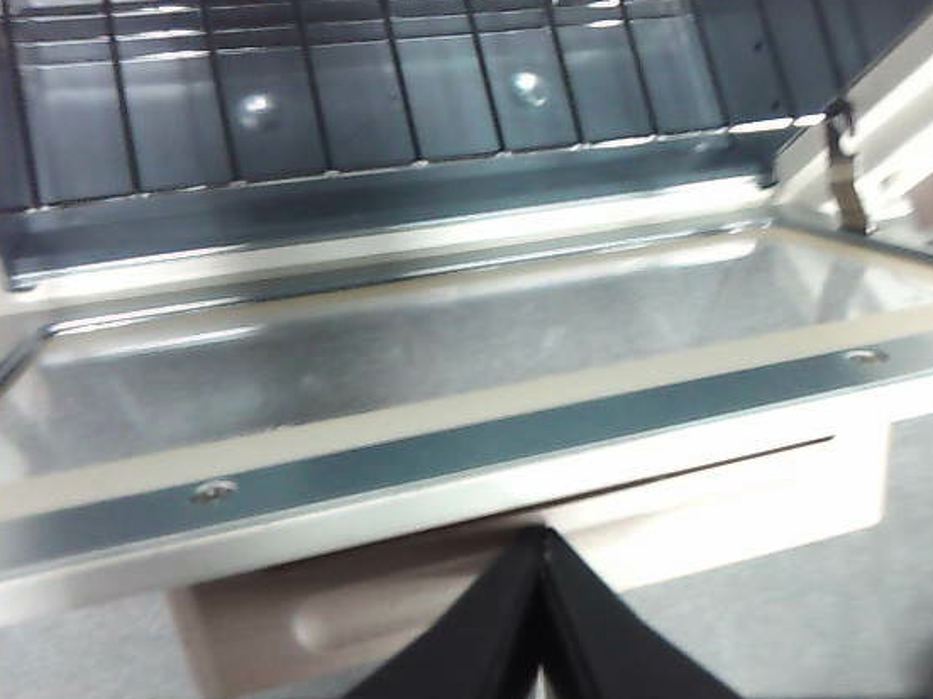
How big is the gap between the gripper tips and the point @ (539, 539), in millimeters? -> 7 mm
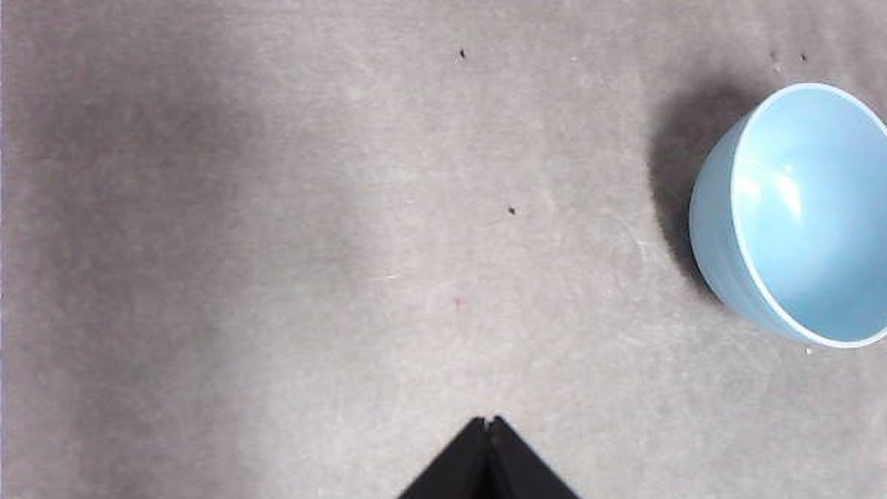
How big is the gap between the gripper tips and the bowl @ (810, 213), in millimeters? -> 303 mm
